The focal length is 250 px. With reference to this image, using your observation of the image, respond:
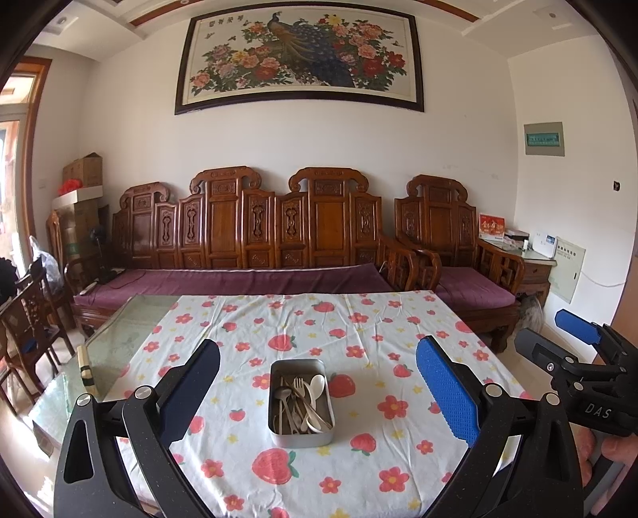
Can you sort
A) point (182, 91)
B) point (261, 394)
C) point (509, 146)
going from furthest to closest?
1. point (509, 146)
2. point (182, 91)
3. point (261, 394)

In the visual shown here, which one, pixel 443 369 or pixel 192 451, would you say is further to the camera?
pixel 192 451

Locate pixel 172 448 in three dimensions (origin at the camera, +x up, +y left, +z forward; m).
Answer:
(-0.349, 0.287, 0.323)

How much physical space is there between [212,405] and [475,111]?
7.836 ft

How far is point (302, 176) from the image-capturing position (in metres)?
1.501

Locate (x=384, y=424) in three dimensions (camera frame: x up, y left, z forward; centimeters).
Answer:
(-31.4, -13.5, 42.1)

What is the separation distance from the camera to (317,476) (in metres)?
0.314

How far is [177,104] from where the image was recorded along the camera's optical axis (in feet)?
4.139

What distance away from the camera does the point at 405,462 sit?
0.329 m

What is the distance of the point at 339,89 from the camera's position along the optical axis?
1.318 metres

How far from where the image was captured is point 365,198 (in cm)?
155.1

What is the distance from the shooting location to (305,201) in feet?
5.051

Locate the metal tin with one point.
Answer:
(301, 436)

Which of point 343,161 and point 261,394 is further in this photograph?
point 343,161

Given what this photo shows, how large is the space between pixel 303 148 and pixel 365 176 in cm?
45.8

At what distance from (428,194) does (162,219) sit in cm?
192.1

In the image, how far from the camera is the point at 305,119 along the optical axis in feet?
4.617

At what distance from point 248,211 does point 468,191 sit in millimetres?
1656
